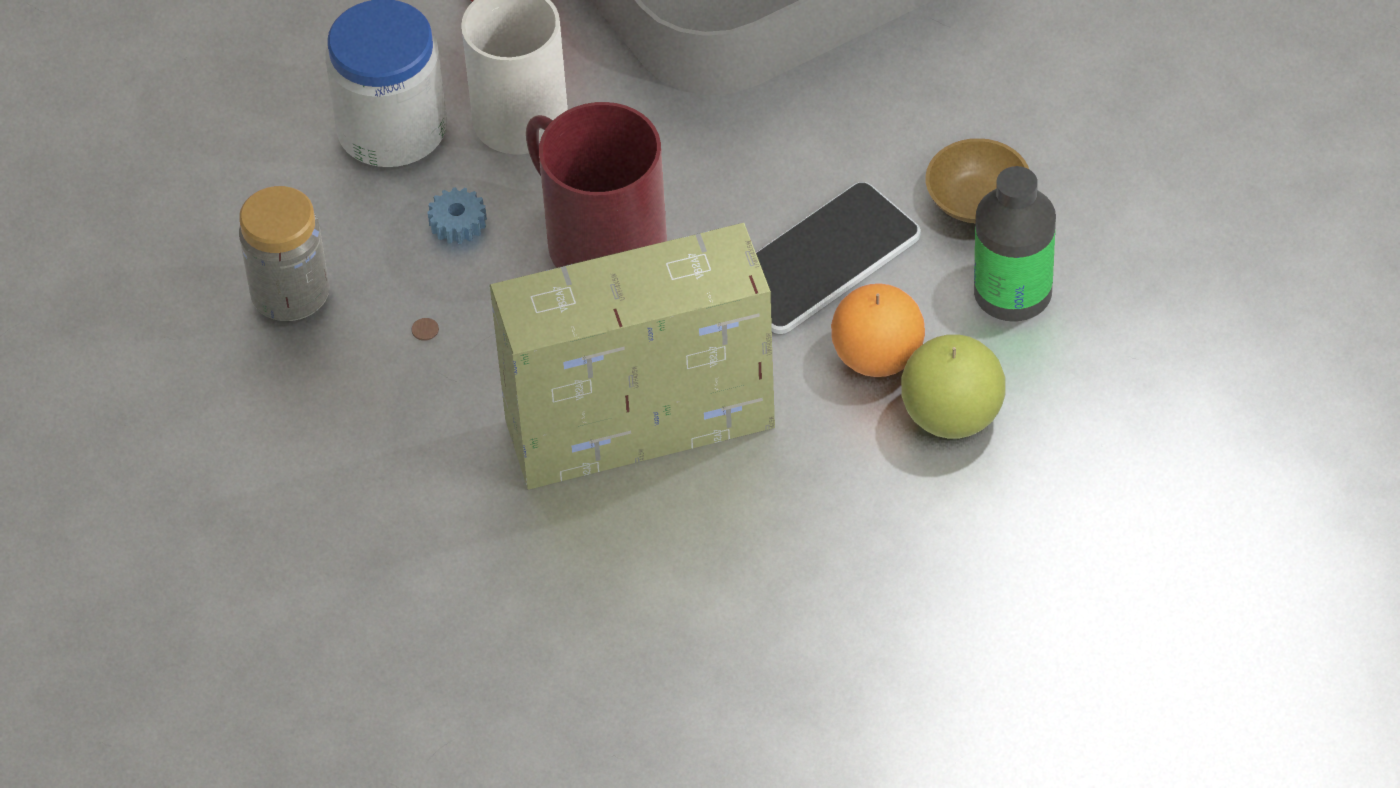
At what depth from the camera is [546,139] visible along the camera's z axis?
3.242m

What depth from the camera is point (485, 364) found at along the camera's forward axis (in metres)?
3.251

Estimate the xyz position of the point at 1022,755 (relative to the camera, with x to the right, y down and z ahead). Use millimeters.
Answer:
(224, 252, 3028)

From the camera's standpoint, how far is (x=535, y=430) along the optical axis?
312.6cm

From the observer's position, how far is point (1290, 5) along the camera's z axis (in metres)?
3.440

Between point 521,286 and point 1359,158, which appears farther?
point 1359,158

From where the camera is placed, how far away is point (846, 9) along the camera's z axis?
3.402 metres

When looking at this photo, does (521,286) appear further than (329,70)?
No

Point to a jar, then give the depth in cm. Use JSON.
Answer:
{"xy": [385, 83], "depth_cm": 329.1}

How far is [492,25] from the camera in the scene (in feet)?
11.008

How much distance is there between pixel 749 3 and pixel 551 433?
490 millimetres

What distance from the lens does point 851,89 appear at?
3.403 m

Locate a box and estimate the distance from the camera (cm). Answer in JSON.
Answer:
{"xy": [635, 355], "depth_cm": 309.1}

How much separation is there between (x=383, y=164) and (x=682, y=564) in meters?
0.441

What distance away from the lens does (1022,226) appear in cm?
318.3

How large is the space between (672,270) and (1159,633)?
16.96 inches

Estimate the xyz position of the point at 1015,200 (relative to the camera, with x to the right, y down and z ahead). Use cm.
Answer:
(23.0, -14.1, 316.8)

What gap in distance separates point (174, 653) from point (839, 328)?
540 mm
